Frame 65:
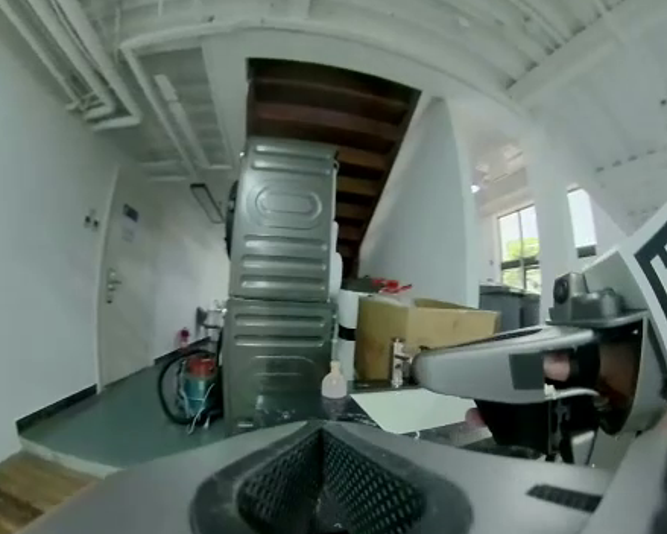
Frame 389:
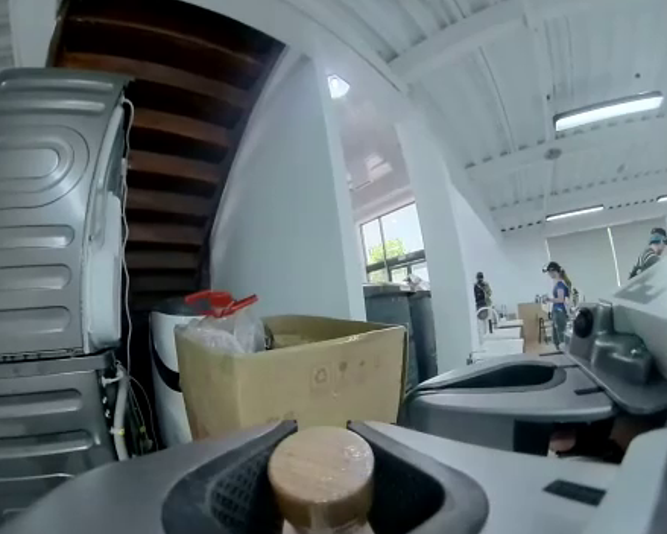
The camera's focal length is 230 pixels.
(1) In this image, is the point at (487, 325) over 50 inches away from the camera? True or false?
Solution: True
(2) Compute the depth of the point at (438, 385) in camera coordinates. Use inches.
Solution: 4.6
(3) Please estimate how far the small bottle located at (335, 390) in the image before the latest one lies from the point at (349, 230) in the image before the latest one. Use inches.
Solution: 84.0
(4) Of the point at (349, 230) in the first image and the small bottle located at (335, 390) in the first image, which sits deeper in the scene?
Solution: point at (349, 230) in the first image
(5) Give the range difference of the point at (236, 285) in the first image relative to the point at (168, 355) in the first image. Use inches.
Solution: -70.3
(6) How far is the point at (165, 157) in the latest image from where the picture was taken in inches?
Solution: 51.3
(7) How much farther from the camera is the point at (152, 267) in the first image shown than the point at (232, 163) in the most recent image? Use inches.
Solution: 35.1
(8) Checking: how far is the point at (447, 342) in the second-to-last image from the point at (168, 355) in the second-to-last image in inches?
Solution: 141.7
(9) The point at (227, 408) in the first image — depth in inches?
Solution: 34.5
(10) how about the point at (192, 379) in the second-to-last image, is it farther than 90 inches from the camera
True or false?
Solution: False
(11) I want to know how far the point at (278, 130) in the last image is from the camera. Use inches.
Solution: 52.6
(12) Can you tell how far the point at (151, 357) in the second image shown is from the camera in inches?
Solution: 38.7
